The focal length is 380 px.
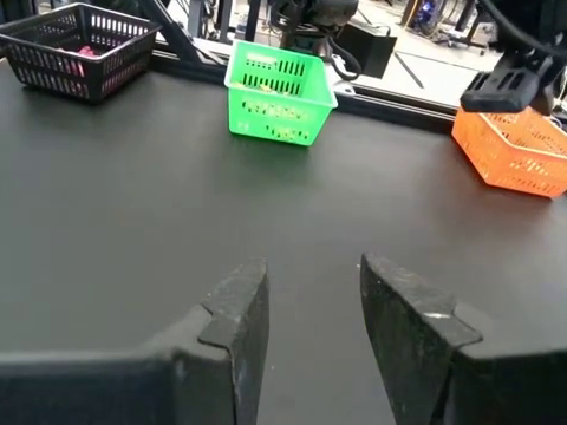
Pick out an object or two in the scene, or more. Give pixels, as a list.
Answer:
- green tray (277, 92)

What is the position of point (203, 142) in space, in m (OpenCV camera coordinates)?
(-0.080, -0.071, 0.383)

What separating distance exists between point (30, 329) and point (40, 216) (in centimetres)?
9.2

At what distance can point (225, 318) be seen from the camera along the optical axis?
7.0cm

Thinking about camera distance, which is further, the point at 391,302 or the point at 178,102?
the point at 178,102

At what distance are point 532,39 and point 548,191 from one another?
0.615ft

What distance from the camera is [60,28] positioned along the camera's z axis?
0.436 meters

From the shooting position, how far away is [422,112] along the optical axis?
539mm

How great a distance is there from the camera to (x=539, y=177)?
1.386 feet

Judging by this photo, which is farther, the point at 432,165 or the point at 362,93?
the point at 362,93

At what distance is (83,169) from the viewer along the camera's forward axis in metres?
0.305

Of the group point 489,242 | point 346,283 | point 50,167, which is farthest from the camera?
point 489,242

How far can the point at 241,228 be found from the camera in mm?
291

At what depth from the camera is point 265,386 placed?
0.643 feet

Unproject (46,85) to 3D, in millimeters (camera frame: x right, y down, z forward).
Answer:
(-239, -128, 378)

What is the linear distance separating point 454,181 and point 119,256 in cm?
35.7

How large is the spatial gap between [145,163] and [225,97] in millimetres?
194

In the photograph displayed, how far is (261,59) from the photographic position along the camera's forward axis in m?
0.485
